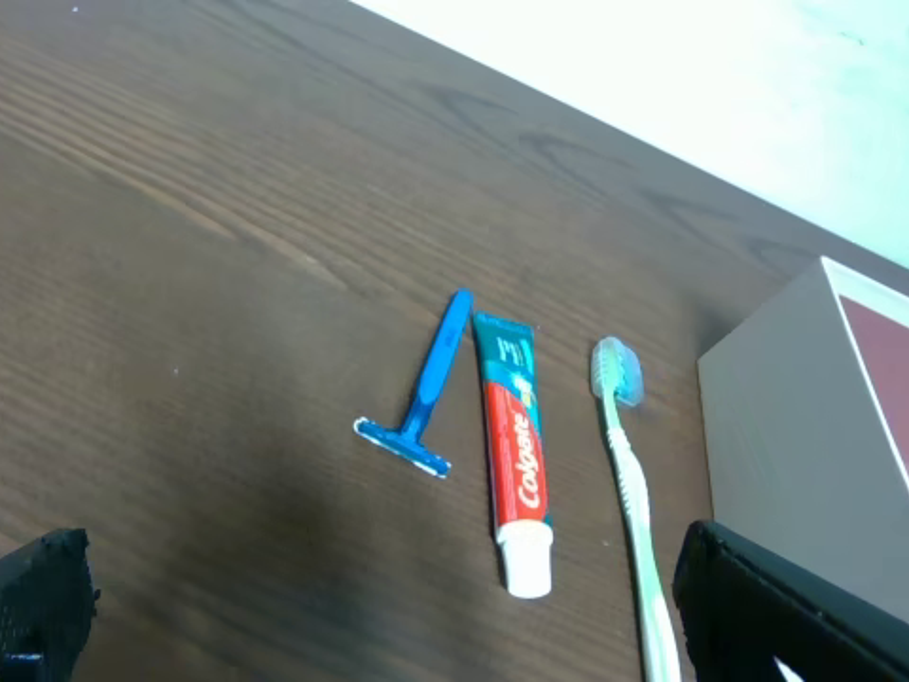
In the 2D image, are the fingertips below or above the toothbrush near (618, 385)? Below.
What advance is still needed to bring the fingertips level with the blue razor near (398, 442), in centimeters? About 14.5 cm.
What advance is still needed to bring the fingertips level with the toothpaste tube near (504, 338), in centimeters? About 21.4 cm.
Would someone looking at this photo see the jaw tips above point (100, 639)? Yes.
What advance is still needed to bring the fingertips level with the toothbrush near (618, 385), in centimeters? About 21.1 cm.
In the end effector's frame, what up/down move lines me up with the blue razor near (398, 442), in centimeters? Down 8.1 cm.
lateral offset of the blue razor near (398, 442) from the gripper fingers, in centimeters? Right 1.2 cm.
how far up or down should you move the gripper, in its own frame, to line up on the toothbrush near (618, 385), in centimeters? Down 9.1 cm.
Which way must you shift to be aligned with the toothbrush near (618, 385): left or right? Right.
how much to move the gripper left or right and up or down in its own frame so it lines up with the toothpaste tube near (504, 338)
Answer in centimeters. Right 6.8 cm, then down 6.5 cm.
